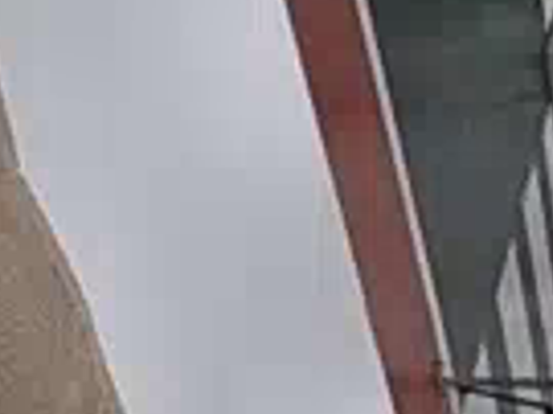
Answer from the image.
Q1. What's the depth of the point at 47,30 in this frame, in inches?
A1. 12.5 inches.

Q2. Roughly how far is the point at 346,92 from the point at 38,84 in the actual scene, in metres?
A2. I get 2.633 metres.

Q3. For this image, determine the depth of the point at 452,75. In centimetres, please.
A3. The point at 452,75 sits about 415.8 centimetres away.

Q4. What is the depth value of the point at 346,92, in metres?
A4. 2.907 metres or so.

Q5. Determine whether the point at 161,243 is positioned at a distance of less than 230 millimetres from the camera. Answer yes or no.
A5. no

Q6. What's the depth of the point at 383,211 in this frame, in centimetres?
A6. Roughly 314.6 centimetres from the viewpoint.

